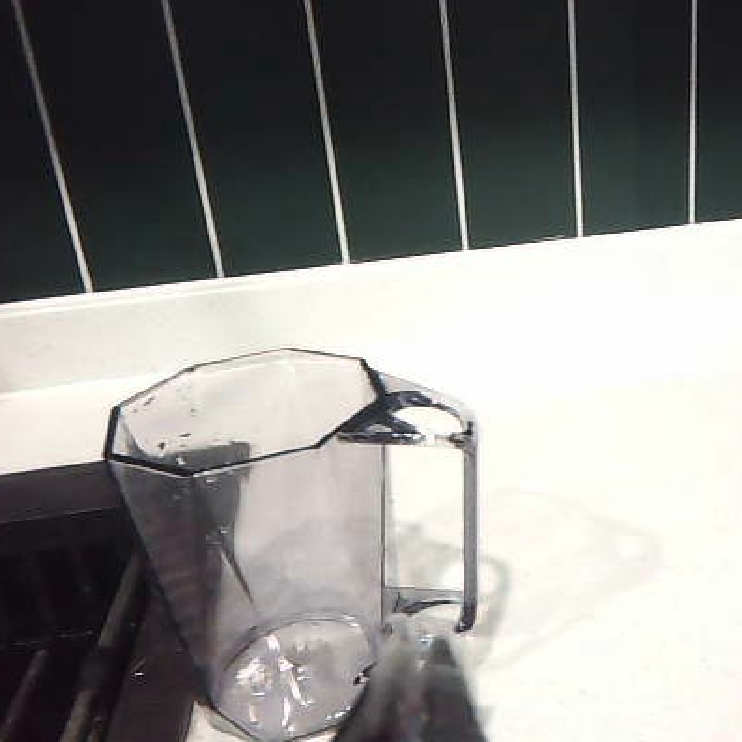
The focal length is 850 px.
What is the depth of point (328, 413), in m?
0.28
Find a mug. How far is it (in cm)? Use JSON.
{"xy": [296, 531], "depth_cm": 23.4}
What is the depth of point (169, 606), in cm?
24.1
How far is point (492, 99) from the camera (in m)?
0.52
